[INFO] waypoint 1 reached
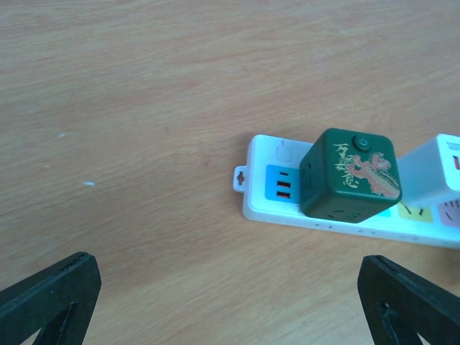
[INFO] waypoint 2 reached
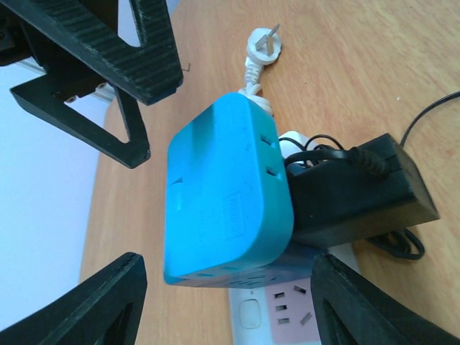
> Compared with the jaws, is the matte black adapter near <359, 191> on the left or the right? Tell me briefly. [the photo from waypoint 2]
Right, judging by the image.
